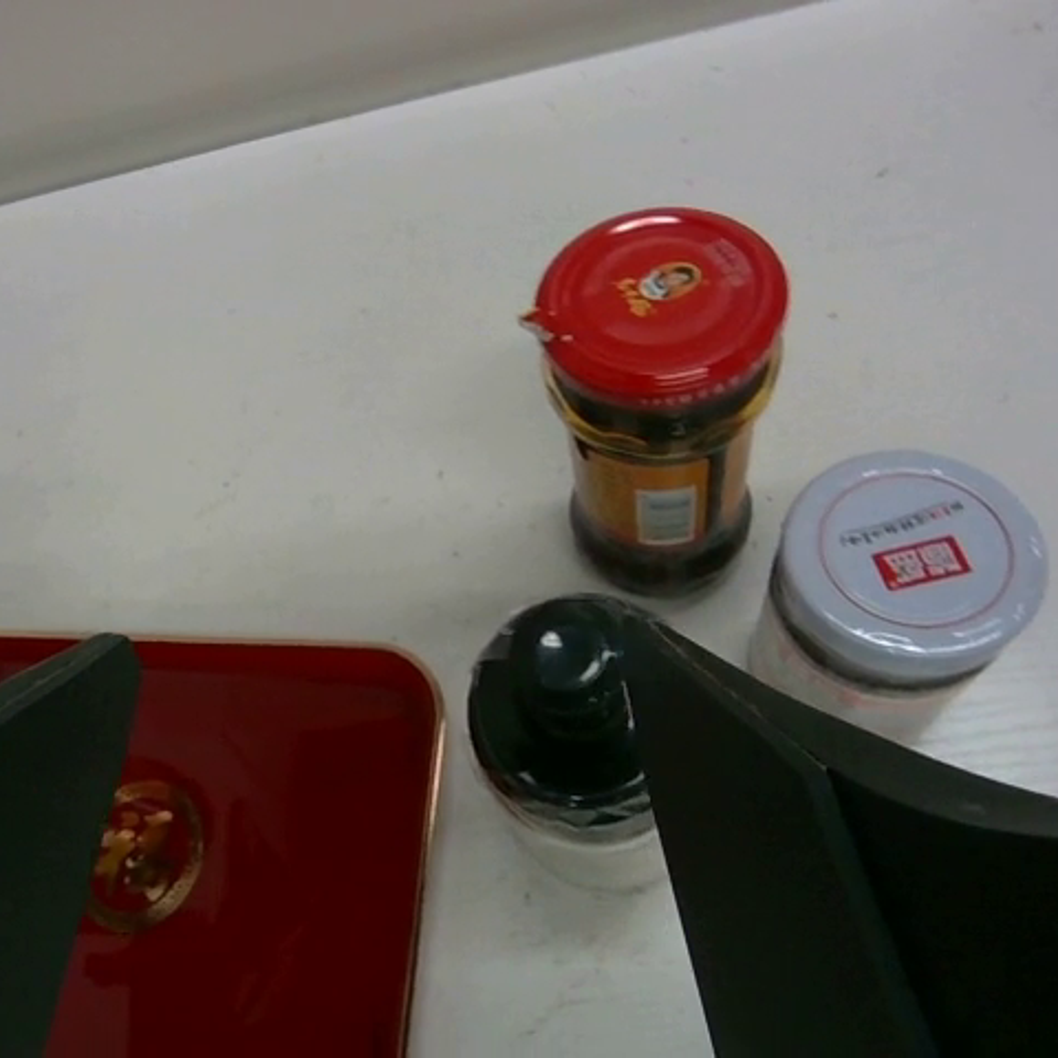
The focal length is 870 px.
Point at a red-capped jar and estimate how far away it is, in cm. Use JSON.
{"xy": [655, 318], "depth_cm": 22.3}
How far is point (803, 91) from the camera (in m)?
0.44
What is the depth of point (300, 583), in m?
0.37
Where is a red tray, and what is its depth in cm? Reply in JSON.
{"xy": [250, 926], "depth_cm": 30.5}
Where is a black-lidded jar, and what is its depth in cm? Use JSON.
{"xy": [552, 728], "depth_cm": 19.6}
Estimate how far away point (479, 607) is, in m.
0.35
